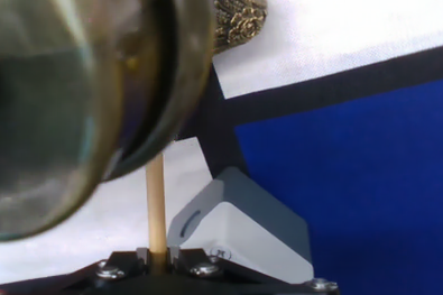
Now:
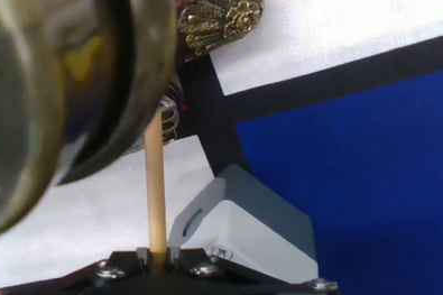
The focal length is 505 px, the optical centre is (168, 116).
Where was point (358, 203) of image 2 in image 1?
[353, 208]
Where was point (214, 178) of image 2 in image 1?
[213, 180]
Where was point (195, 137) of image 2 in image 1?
[195, 139]
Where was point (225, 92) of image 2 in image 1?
[226, 95]
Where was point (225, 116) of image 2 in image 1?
[225, 119]
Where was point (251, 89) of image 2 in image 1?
[252, 93]
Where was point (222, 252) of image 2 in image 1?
[221, 253]
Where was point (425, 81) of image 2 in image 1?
[422, 89]
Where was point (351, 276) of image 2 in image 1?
[346, 278]
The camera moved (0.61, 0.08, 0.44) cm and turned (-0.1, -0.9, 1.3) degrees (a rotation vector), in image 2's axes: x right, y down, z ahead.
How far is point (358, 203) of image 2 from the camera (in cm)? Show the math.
In image 1: (353, 208)
Lens distortion: small
Corrected for the turn = (353, 208) rotated by (0.1, 0.9, -1.3) degrees = (364, 203)
Disparity in x = 364 - 358 = 6 px, too small to triangulate
Depth by eye: about 34.1 cm
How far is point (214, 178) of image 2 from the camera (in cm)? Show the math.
In image 1: (213, 180)
Lens distortion: small
Corrected for the turn = (213, 180) rotated by (0.1, 0.9, -1.3) degrees = (222, 178)
Disparity in x = 222 - 214 = 8 px, too small to triangulate
Depth by eye: about 35.1 cm
